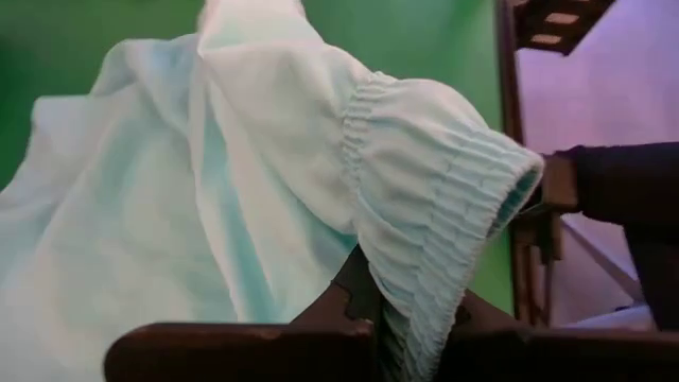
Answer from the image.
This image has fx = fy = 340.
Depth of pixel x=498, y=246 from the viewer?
30.8 centimeters
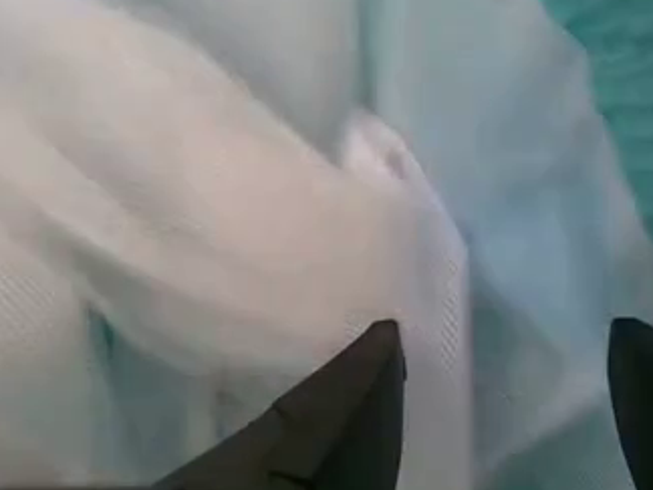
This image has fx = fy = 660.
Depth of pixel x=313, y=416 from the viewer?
7.3 centimeters
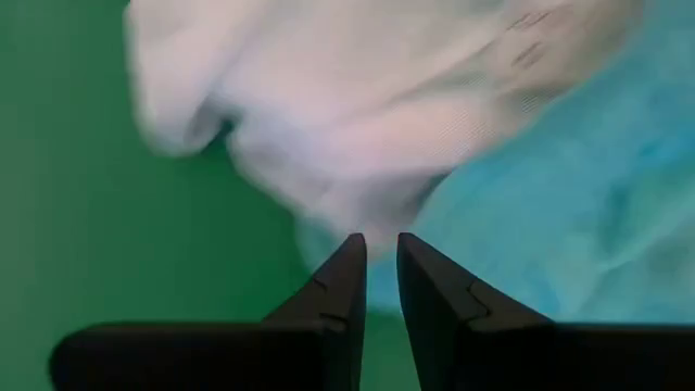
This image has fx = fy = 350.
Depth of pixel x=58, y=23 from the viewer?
19.8 centimeters
